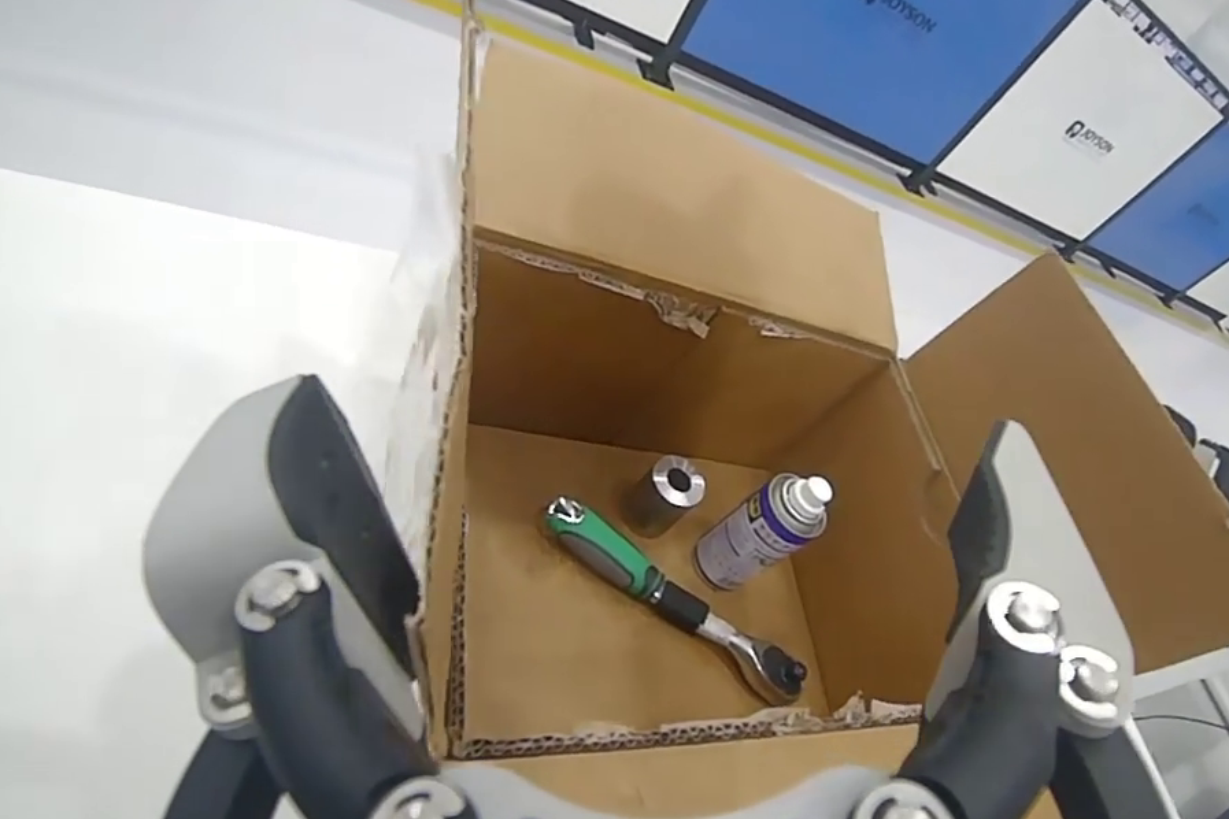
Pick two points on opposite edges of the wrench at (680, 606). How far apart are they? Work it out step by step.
Actual size: about 20.5 cm
Opposite edges: (547, 509), (800, 693)
Size in pixels = sqrt((800 - 547)^2 + (693 - 509)^2) = 313 px
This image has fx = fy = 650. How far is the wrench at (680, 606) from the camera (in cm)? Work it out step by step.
Depth = focal length * actual size / size in pixels = 650 * 20.5 / 313 = 42.6 cm
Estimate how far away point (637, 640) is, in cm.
41.3
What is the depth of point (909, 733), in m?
0.27
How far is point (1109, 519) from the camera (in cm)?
35.0
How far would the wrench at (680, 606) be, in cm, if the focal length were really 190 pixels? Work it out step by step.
Depth = focal length * actual size / size in pixels = 190 * 20.5 / 313 = 12.4 cm
